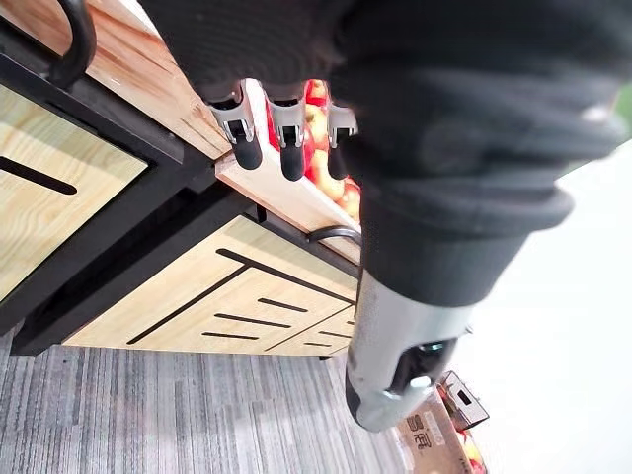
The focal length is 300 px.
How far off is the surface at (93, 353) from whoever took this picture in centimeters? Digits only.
74.1
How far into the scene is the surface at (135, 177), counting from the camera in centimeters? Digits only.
33.6
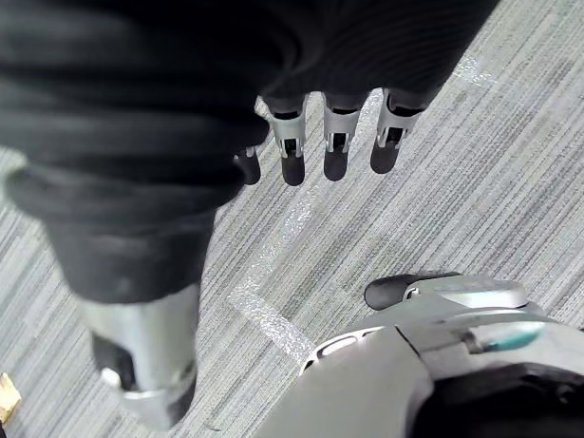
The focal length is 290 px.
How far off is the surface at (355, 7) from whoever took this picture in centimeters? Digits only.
5.7
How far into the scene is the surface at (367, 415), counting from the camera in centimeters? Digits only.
9.3
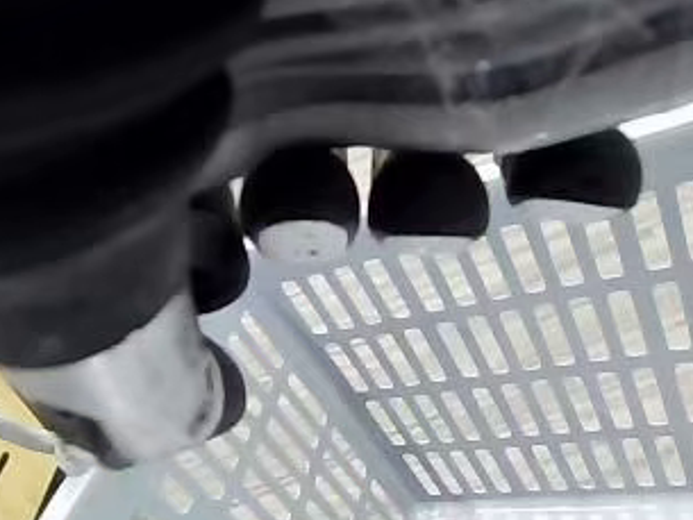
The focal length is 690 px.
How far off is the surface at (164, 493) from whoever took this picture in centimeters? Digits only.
25.5
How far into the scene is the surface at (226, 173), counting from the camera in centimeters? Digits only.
10.6
